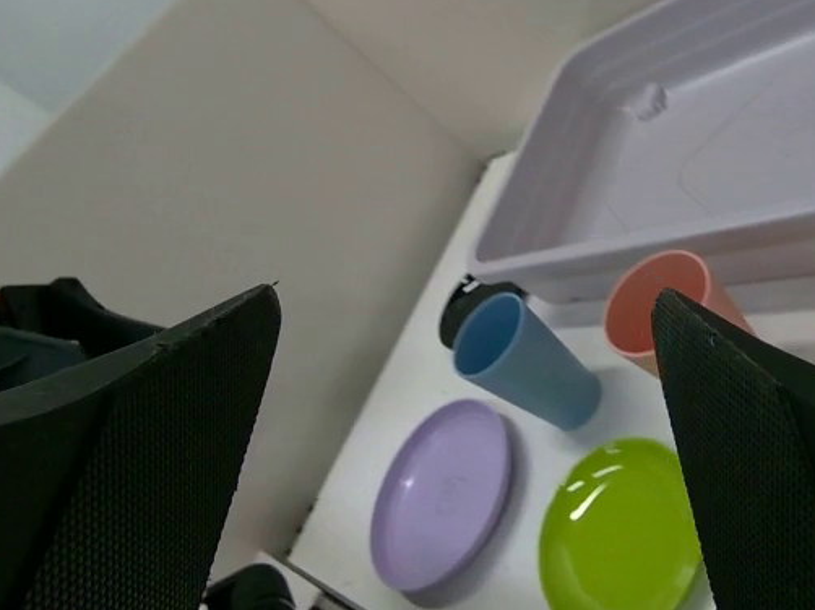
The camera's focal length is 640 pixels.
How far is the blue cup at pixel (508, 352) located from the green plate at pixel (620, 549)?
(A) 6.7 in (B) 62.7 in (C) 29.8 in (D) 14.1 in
(A)
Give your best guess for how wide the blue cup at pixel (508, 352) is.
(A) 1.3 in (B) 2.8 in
(B)
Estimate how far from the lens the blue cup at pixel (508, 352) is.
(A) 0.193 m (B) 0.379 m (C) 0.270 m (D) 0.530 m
(D)
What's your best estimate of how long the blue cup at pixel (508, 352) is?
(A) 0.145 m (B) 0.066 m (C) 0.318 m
(A)
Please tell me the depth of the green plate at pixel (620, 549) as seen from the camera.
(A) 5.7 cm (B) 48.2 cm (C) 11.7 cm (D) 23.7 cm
(B)
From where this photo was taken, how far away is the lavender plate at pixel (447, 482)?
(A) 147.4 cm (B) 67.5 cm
(B)
